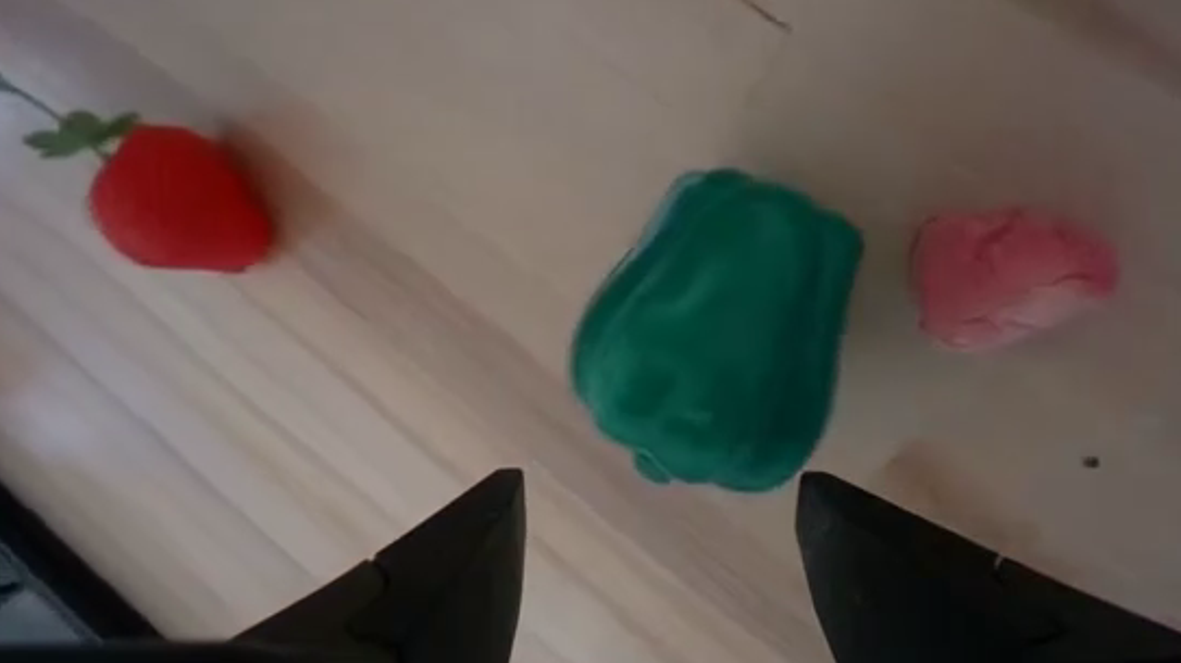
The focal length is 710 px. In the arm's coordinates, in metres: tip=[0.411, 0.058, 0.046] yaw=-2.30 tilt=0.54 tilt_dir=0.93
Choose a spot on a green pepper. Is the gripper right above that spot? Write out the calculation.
Green pepper: pixel (723, 324)
Spot straight below the gripper: (683, 495)
Error right in the image ≈ 0.003 m
Error up in the image ≈ 0.028 m
Image right, in the arm's axes = (cos(yaw), sin(yaw)) = (cos(-2.30), sin(-2.30)) = (-0.666, -0.746)
Image up, in the arm's axes = (-sin(yaw), cos(yaw)) = (0.746, -0.666)
Move = error right * image right + error up * image up = 0.003 * (-0.666, -0.746) + 0.028 * (0.746, -0.666) = (0.019, -0.021) m
New position = tip + move = (0.411, 0.058) + (0.019, -0.021) = (0.430, 0.037) m
Distance to move = sqrt(0.019^2 + (-0.021)^2) = 0.028 m
Lined up (within 0.02 m)? 0.028 >= 0.02, so no
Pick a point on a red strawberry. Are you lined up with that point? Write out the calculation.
Red strawberry: pixel (181, 198)
Spot straight below the gripper: (683, 495)
Error right in the image ≈ -0.149 m
Error up in the image ≈ 0.037 m
Image right, in the arm's axes = (cos(yaw), sin(yaw)) = (cos(-2.30), sin(-2.30)) = (-0.666, -0.746)
Image up, in the arm's axes = (-sin(yaw), cos(yaw)) = (0.746, -0.666)
Move = error right * image right + error up * image up = -0.149 * (-0.666, -0.746) + 0.037 * (0.746, -0.666) = (0.127, 0.087) m
New position = tip + move = (0.411, 0.058) + (0.127, 0.087) = (0.538, 0.145) m
Distance to move = sqrt(0.127^2 + 0.087^2) = 0.154 m
Lined up (within 0.02 m)? 0.154 >= 0.02, so no
